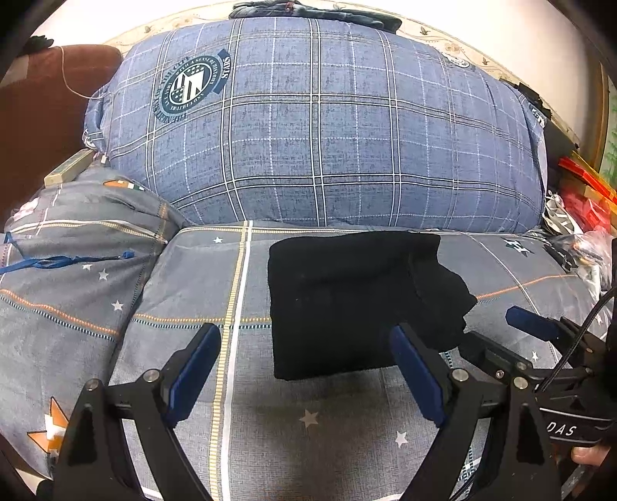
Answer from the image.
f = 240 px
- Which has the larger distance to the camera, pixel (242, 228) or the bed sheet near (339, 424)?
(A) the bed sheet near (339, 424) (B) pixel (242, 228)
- B
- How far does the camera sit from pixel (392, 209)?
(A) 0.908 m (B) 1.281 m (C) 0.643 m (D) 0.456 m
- D
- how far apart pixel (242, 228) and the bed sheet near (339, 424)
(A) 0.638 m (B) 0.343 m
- B
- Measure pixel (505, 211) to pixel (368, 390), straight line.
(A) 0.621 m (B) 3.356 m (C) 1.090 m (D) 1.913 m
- A
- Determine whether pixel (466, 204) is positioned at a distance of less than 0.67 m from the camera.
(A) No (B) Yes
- B
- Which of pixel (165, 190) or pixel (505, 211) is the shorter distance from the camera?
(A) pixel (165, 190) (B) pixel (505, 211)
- A
